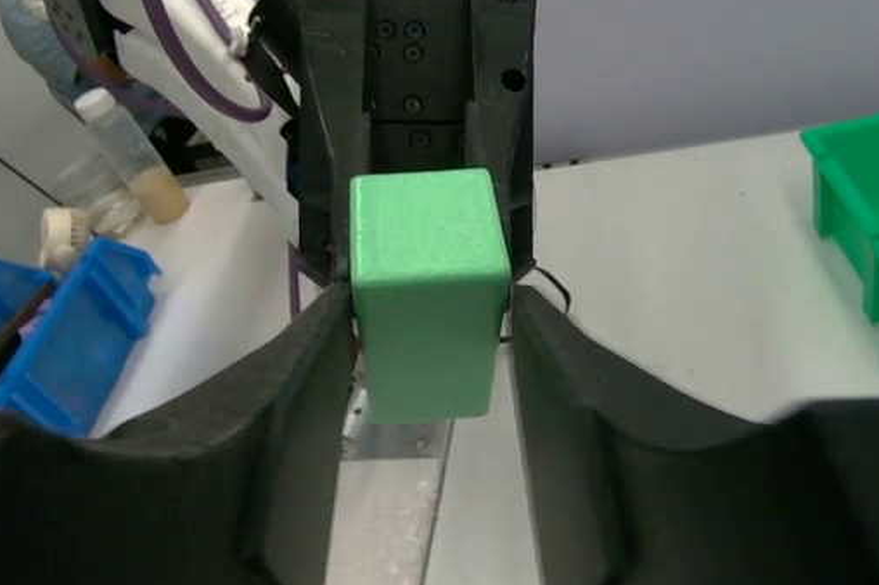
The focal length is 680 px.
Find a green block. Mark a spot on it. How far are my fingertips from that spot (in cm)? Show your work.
Where the fingertips would meet: pixel (438, 281), depth ~ 14.9 cm
Green block: pixel (428, 253), depth ~ 12.8 cm
Forward = object depth - fingertip depth = 12.8 - 14.9 = -2.1 cm
Right of the fingertips ~ -0.2 cm
Down from the fingertips ~ -0.8 cm
Distance = sqrt(forward**2 + right**2 + down**2) = sqrt((-2.1)**2 + (-0.2)**2 + (-0.8)**2) = 2.3 cm
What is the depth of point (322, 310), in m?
0.12
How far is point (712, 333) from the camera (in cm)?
48.0
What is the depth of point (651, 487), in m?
0.05
